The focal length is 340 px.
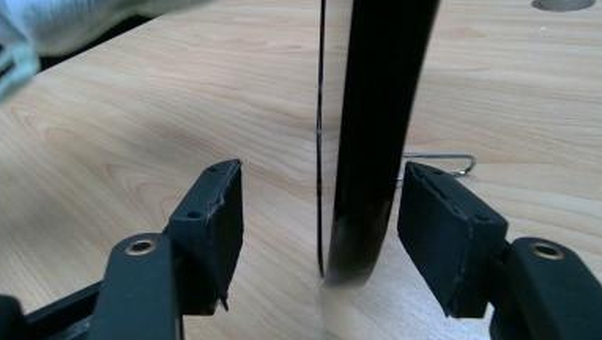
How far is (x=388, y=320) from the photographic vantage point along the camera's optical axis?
0.138 m

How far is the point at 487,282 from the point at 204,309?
0.061 meters

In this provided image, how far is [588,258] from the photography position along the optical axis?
0.144 m

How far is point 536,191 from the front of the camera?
17.5 cm

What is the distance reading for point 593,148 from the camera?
189 millimetres

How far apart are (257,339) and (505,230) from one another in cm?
11.0

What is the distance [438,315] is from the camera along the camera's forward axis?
0.137m

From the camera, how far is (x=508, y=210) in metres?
0.169

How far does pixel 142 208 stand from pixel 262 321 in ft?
0.384

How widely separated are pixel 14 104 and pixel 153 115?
222 millimetres

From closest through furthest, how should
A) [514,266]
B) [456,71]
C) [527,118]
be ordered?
[514,266]
[527,118]
[456,71]

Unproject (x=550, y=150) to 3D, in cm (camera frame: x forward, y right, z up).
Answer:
(19.4, 14.0, 1.1)

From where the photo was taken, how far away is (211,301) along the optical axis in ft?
0.243

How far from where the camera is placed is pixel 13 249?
0.683ft

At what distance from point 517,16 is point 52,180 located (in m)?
0.433

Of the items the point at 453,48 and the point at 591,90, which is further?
the point at 453,48

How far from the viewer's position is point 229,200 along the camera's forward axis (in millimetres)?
86

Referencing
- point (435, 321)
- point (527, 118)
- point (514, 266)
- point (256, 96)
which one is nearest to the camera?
point (514, 266)

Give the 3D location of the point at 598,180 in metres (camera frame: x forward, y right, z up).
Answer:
(0.173, 0.148, -0.005)

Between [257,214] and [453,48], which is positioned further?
[453,48]

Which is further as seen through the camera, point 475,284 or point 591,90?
point 591,90

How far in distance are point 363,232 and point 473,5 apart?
393mm

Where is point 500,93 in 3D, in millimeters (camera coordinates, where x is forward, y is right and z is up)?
(242, 139, 54)
